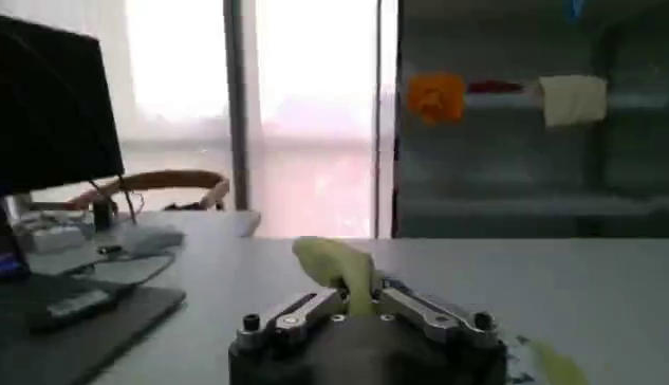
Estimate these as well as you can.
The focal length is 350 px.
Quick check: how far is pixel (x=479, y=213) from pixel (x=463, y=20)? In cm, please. Just about 74.9 centimetres.
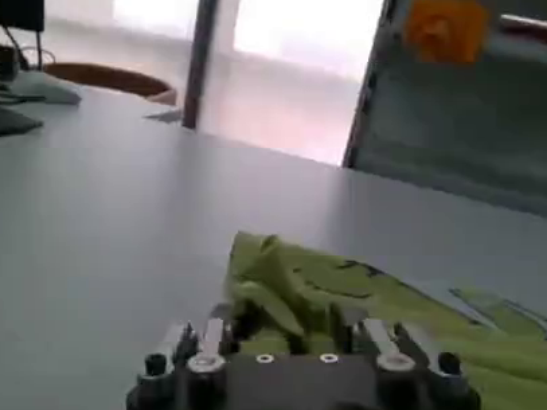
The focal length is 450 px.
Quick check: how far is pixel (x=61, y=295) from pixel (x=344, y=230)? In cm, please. Just about 24.2 centimetres.
